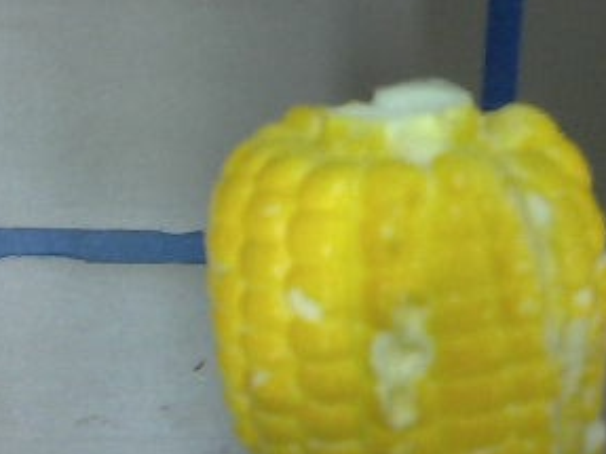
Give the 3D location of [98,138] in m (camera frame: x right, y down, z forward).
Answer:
(-0.058, -0.025, 0.279)

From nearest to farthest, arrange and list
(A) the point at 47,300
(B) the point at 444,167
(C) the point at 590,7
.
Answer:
1. (B) the point at 444,167
2. (C) the point at 590,7
3. (A) the point at 47,300

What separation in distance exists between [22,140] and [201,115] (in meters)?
0.05

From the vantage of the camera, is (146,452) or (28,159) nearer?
(28,159)

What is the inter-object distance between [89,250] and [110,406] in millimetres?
49

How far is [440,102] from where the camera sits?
119 mm

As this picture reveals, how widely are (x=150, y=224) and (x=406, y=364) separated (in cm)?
18.7

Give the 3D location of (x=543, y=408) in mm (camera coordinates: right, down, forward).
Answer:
(27, 20, 113)

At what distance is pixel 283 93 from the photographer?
0.27 m

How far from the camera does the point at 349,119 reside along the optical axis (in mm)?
118

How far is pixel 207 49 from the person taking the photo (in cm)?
27.1

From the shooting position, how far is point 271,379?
113mm

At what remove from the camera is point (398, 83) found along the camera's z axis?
27.2 centimetres

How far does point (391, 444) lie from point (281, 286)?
0.02 metres

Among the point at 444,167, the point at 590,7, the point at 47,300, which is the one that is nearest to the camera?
the point at 444,167

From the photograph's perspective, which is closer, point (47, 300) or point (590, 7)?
point (590, 7)

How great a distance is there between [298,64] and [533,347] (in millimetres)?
174

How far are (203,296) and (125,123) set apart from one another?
0.06 meters

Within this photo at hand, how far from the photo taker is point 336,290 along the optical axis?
0.352ft

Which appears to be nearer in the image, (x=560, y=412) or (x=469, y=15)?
(x=560, y=412)

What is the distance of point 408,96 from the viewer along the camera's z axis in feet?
0.40

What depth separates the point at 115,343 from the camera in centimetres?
29.7

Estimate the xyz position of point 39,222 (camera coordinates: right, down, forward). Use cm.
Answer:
(-7.6, -0.2, 28.6)
